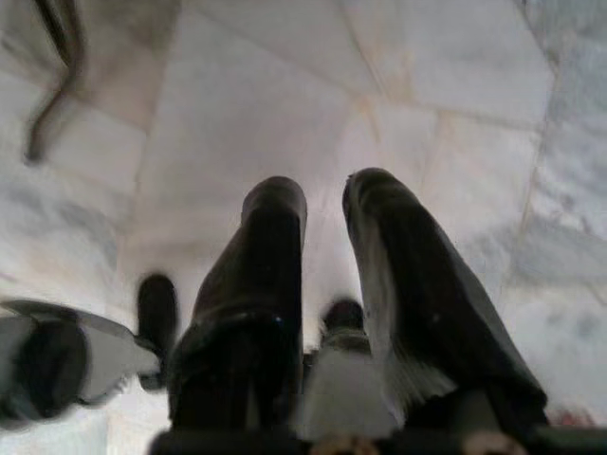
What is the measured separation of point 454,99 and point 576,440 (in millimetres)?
665

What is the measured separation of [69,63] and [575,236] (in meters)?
0.812

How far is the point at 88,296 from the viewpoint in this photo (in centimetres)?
67.6

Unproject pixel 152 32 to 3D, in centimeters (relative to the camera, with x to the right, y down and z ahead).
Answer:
(-26.6, -34.1, 67.2)

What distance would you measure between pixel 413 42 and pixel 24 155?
71.6cm

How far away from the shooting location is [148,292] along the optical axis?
650mm

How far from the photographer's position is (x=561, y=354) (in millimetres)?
629

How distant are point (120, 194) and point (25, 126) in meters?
0.219

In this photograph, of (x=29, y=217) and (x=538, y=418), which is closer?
(x=538, y=418)

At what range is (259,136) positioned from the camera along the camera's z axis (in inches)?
25.90

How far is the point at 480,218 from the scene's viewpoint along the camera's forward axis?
64.0 centimetres

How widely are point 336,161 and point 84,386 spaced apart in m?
0.471

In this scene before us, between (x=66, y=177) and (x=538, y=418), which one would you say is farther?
(x=66, y=177)

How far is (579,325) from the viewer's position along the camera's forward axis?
2.058ft

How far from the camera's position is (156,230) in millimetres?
666

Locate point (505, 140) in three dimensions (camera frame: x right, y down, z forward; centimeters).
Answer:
(34.4, -14.1, 63.8)

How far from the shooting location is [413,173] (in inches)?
25.36

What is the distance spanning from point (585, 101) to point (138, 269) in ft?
2.671

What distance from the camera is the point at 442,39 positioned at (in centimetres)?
64.3

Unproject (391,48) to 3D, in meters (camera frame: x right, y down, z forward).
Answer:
(0.152, -0.300, 0.647)
